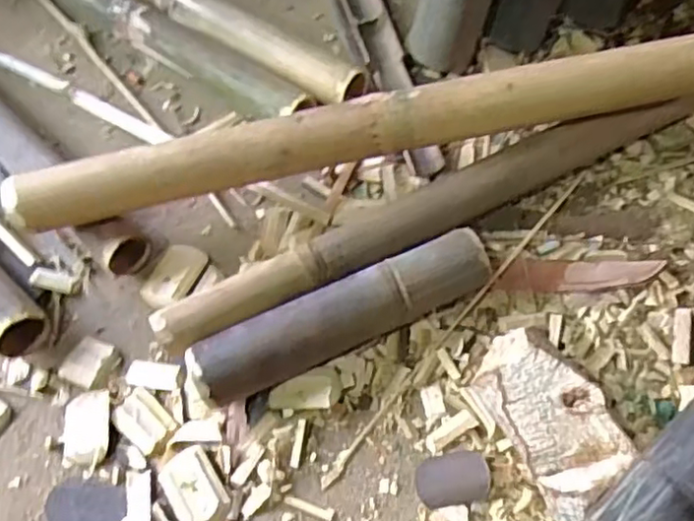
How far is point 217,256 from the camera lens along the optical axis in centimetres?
64.7

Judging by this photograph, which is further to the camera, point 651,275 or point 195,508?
point 651,275

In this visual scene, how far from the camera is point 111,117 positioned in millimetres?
742

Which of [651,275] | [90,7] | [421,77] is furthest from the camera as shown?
[90,7]

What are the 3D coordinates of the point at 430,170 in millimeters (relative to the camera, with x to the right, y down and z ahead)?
(84, -89, 641)

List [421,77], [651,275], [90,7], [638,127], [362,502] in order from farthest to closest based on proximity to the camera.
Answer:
[90,7] → [421,77] → [638,127] → [651,275] → [362,502]

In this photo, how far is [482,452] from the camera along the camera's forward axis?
0.52m

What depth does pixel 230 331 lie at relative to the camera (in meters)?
0.53

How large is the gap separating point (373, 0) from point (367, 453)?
1.706 feet

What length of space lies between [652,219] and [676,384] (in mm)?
166

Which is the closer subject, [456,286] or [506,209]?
[456,286]

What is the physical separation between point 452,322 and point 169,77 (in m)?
0.45

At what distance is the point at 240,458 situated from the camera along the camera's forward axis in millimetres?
535

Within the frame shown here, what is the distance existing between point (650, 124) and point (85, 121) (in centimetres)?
61.4

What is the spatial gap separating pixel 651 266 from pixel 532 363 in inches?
7.01

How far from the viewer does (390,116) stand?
1.871 ft

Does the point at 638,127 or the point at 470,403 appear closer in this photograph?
the point at 470,403

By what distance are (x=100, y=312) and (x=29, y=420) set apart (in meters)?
0.11

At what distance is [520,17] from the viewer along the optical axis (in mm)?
701

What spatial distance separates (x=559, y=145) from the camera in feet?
2.02

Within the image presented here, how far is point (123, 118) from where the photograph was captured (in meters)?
0.74

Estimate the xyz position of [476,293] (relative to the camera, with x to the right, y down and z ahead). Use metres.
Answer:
(0.119, 0.031, 0.580)

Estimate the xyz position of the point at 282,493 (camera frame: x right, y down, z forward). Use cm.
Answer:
(-5.2, 18.9, 52.2)
